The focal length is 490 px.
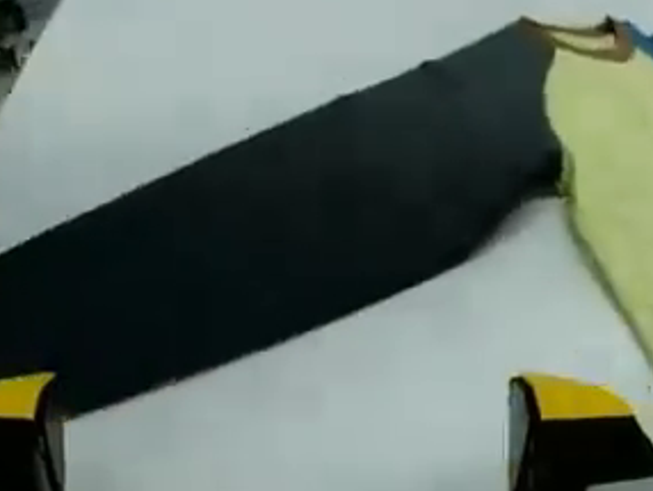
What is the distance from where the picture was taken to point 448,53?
33.6 cm

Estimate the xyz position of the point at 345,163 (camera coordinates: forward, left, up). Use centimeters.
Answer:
(24.3, -1.0, 4.1)

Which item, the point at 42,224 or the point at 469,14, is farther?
the point at 469,14

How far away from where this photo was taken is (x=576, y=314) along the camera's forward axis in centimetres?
19.0

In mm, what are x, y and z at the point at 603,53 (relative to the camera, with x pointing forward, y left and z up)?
(347, -245, 154)

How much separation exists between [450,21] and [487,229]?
245 mm

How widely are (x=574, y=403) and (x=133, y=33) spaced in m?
0.38

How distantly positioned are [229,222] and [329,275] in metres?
0.05

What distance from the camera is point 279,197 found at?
225 millimetres

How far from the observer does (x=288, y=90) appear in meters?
0.29

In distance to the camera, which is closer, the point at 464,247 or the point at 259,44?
the point at 464,247

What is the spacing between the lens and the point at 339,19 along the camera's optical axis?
365mm

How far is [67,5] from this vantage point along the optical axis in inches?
14.99

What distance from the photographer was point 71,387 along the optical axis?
6.09 inches

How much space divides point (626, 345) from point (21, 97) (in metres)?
0.38

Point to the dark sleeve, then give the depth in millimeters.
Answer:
(252,224), 213 millimeters

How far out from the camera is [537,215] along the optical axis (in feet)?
0.75

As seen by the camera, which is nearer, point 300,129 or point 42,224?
point 42,224
